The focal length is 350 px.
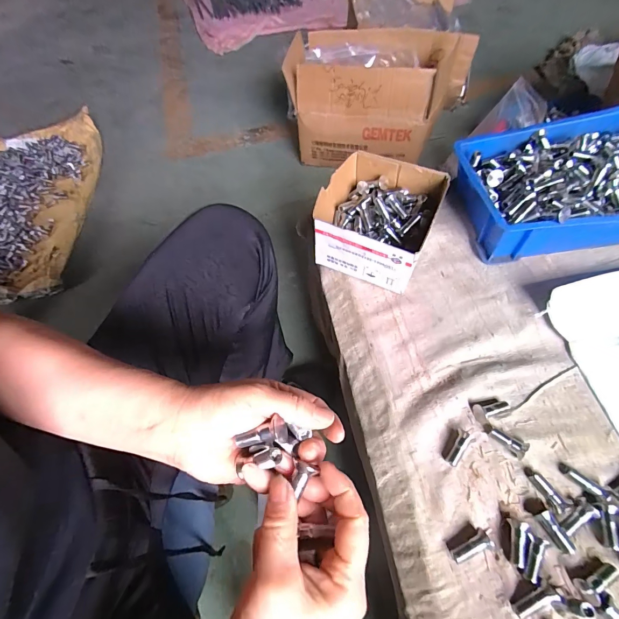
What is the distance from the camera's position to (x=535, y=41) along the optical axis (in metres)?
1.476

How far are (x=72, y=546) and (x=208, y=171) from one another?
42.95 inches

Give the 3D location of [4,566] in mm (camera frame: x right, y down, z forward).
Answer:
(-152, 128, 174)

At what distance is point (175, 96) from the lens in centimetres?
136.7

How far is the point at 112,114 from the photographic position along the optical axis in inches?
53.99

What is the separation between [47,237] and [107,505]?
0.971 meters

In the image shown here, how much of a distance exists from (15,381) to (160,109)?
1392 mm

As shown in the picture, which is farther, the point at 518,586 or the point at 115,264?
the point at 115,264

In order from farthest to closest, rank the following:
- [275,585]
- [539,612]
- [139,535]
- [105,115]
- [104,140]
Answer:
1. [105,115]
2. [104,140]
3. [139,535]
4. [539,612]
5. [275,585]

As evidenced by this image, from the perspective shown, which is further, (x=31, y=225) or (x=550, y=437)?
(x=31, y=225)

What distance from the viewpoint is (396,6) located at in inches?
37.44

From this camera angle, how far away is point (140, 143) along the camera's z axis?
3.919 feet

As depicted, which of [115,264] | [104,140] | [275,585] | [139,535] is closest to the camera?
[275,585]

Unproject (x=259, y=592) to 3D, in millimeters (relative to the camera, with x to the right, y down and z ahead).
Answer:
(-26, 148, 183)

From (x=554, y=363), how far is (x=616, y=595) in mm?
209

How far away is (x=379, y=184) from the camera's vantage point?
0.497 metres

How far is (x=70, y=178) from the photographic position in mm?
1143

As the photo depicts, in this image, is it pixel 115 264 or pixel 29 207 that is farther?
pixel 29 207

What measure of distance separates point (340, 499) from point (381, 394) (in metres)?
0.176

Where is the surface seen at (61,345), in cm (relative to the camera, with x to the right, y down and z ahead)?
(-18.9, 2.7, 26.6)

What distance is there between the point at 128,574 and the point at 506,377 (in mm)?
446

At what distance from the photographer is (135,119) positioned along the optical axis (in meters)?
1.282

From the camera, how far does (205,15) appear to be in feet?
6.028
